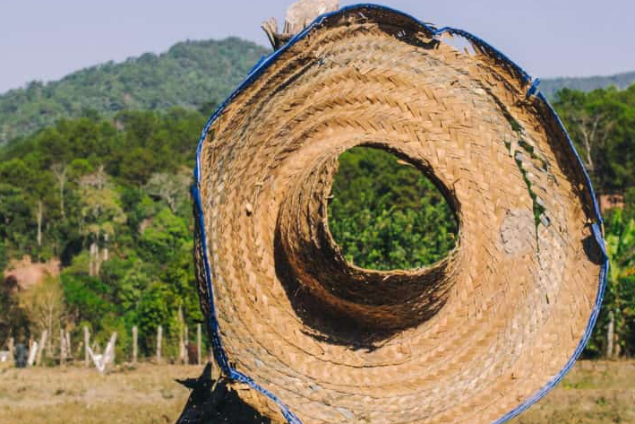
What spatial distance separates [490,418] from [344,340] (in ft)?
3.10

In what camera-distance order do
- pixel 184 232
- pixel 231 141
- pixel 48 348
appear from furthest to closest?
1. pixel 184 232
2. pixel 48 348
3. pixel 231 141

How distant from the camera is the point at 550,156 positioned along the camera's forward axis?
5.85m

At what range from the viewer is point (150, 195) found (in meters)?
60.3

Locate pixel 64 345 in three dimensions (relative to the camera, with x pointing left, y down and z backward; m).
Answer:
(7.63, 4.03, -31.88)

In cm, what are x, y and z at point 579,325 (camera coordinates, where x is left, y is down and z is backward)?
(-145, 63, -579)

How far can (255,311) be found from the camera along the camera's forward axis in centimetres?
568

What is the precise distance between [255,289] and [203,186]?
74 centimetres

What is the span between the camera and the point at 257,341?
556 centimetres

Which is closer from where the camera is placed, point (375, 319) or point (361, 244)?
point (375, 319)

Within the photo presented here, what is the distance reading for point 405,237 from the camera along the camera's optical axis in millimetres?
27377

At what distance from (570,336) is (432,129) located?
1391 millimetres

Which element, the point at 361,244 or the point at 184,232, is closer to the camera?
the point at 361,244

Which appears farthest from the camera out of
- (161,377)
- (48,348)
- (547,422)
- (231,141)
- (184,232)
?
(184,232)

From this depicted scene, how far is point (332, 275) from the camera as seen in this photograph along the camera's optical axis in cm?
585

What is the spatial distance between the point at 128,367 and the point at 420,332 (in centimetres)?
2353

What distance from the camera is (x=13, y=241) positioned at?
55944 mm

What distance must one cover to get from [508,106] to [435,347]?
1428 millimetres

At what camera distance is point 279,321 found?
580 centimetres

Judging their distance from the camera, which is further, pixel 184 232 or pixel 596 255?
pixel 184 232

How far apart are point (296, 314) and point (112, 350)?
22233 millimetres

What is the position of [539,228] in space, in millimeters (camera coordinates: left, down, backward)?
(-1263, 92, -5958)

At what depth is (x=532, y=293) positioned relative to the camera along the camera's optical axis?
5.93 metres
